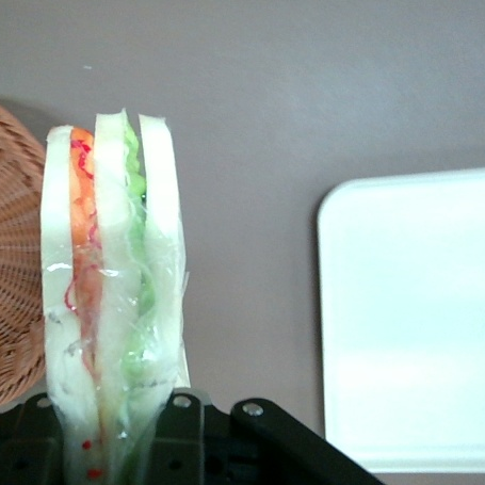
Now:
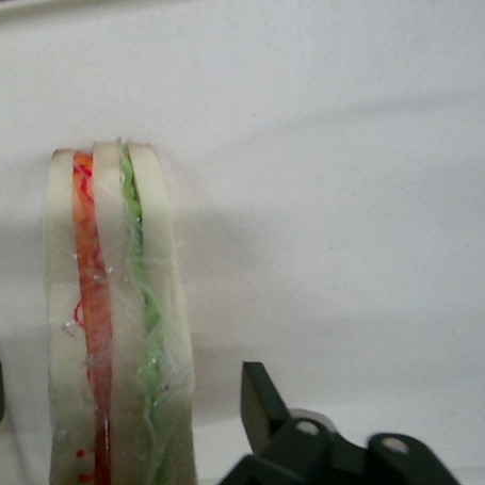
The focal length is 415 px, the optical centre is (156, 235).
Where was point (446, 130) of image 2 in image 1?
out of view
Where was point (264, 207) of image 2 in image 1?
out of view
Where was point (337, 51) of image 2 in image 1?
out of view
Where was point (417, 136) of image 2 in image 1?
out of view
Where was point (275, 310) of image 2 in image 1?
out of view
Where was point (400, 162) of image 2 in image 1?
out of view
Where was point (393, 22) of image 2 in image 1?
out of view
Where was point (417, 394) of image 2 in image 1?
out of view
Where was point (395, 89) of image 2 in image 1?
out of view
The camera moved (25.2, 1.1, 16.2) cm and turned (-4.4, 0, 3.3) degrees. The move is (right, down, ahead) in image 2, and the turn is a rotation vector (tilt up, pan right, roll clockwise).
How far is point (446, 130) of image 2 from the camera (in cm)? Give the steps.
Match in image 1: out of view, so can't triangulate
Depth by eye: about 17.6 cm
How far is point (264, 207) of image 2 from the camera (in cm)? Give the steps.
Match in image 1: out of view, so can't triangulate
Depth by eye: about 19.0 cm
